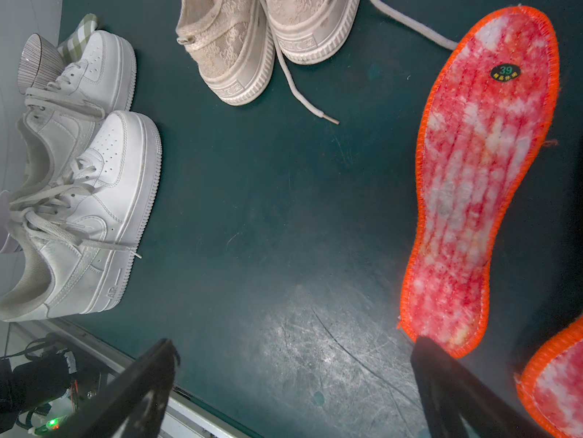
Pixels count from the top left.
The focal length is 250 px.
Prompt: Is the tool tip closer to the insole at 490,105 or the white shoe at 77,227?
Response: the insole

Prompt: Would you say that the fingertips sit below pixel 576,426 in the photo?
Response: no

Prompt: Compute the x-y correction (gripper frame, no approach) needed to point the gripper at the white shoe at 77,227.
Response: 10.3 inches left; 2.4 inches down

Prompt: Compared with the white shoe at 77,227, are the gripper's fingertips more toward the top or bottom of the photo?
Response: bottom

